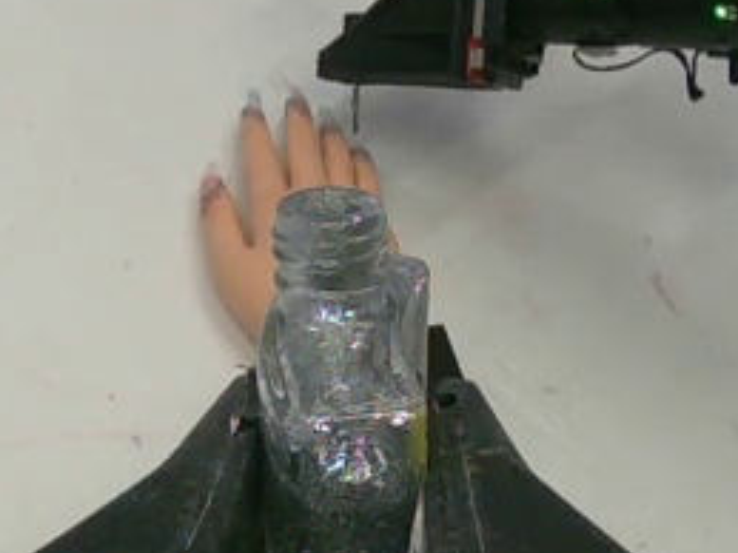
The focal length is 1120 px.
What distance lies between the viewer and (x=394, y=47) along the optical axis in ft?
1.775

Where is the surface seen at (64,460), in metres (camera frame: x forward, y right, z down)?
(0.447, -0.121, 0.073)

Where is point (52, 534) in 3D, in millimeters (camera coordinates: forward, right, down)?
(427, -119, 98)

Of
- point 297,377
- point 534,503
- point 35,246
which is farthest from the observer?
point 35,246

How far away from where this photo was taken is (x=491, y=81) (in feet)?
1.724

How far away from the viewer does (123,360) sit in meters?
0.482

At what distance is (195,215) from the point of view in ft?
1.779

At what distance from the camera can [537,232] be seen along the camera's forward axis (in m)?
0.584

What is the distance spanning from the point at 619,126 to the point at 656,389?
18.8 cm

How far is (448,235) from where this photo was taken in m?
0.569

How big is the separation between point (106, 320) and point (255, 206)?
0.279ft

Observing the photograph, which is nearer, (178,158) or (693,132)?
(178,158)

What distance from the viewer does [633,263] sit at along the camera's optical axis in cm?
58.4

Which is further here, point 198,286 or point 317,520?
point 198,286

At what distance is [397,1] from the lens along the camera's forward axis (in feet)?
1.759

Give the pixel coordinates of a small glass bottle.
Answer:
(340, 483)

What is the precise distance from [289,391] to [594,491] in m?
0.393

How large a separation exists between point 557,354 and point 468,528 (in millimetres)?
448
